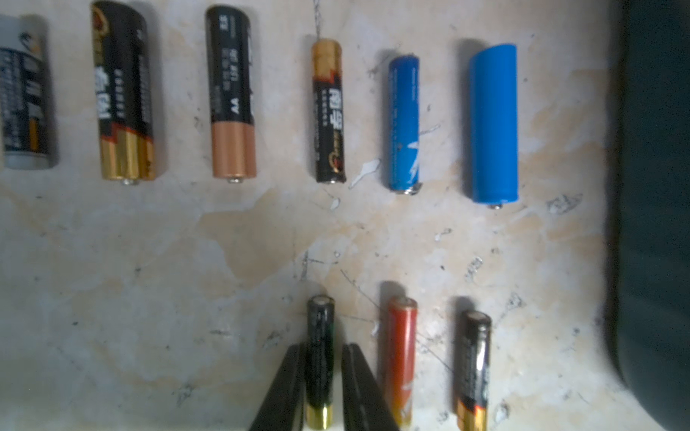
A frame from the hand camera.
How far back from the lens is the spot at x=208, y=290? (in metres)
The depth is 0.091 metres.

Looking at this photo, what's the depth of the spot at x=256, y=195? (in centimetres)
It's 9.0 centimetres away.

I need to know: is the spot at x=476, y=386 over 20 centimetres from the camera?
no

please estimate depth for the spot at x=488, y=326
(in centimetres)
9.7 centimetres from the camera.

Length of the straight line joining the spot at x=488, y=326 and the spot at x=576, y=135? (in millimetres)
I'd say 78 millimetres.

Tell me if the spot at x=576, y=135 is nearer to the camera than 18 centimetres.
yes

